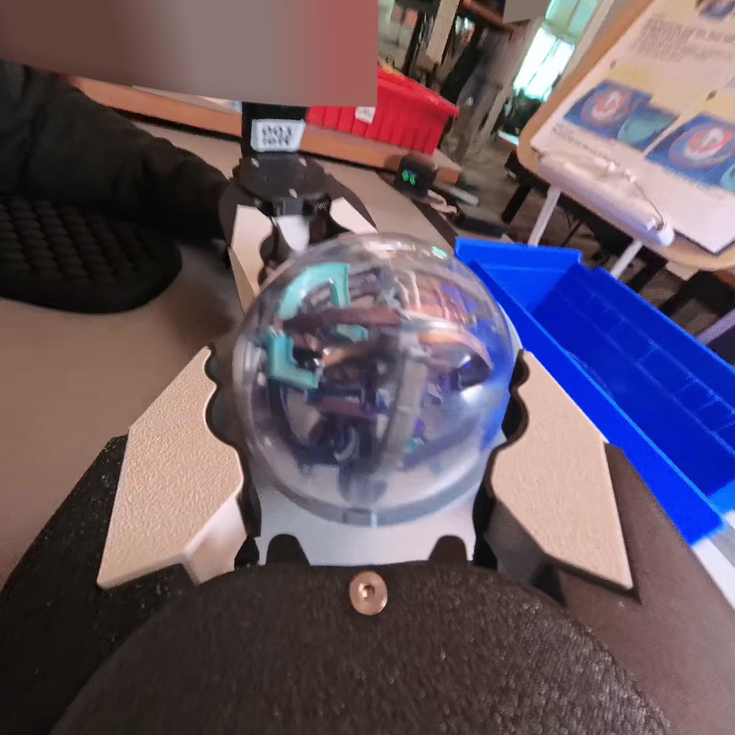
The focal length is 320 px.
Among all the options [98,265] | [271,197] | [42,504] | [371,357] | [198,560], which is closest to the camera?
[198,560]

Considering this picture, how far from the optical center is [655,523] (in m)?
0.063

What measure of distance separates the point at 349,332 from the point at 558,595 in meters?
0.097

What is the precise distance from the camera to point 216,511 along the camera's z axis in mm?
65

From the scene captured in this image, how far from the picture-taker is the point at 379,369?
123mm

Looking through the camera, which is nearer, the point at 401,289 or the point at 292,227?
the point at 401,289

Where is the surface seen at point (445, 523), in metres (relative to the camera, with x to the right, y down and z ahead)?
(0.056, 0.111, 0.229)

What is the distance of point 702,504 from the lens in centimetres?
17.2

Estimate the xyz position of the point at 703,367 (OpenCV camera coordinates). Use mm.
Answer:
(333, -1, 315)

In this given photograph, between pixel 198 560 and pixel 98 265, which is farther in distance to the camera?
pixel 98 265

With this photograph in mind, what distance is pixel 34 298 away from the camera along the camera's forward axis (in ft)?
0.812

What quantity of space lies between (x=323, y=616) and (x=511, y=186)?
17.676 ft

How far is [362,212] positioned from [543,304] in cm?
31.0

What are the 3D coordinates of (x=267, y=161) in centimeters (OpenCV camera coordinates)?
(-8.2, -17.0, 26.3)

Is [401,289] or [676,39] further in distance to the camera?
[676,39]

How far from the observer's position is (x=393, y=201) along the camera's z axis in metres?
0.634

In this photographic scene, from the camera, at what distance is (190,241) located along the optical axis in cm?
36.2

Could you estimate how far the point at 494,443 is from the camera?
13.5 cm

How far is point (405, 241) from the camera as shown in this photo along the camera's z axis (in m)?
0.147

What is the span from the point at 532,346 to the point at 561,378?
33 mm

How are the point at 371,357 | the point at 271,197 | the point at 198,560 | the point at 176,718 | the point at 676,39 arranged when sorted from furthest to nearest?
the point at 676,39 → the point at 271,197 → the point at 371,357 → the point at 198,560 → the point at 176,718

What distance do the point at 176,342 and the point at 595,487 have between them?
0.954ft

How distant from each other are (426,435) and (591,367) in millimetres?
377
